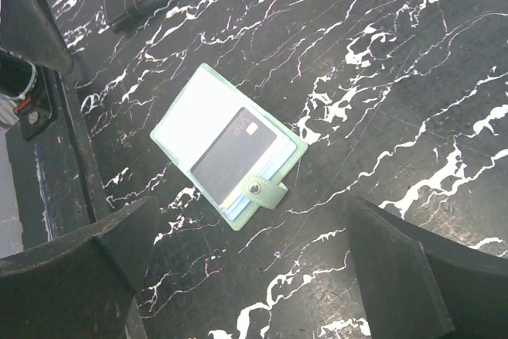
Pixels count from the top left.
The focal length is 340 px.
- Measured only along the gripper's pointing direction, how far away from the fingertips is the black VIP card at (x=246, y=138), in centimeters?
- 14 cm
